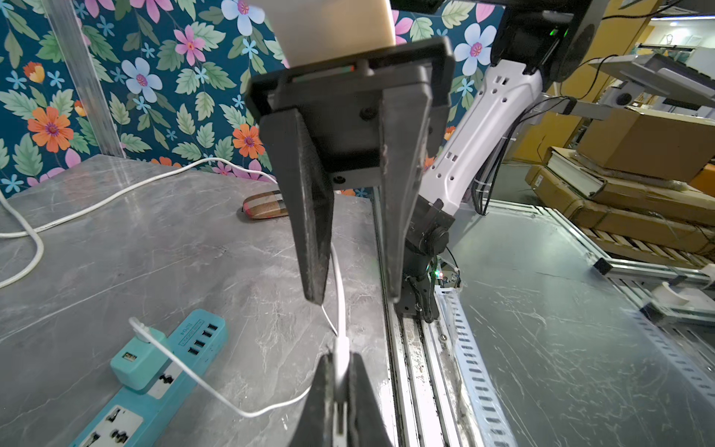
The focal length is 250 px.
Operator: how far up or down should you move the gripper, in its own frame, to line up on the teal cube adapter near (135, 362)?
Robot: The up/down move of the end effector in its own frame that lines it up with the teal cube adapter near (135, 362) is 12.4 cm down.
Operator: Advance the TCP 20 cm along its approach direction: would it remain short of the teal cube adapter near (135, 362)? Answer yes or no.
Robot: No
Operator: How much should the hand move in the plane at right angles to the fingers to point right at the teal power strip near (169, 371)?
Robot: Move 19.0 cm to the left and 16.6 cm down.
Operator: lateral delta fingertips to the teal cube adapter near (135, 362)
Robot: 19.5 cm to the left to line up with the teal cube adapter near (135, 362).
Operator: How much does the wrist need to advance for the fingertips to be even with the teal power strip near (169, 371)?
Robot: About 11.2 cm, forward only.
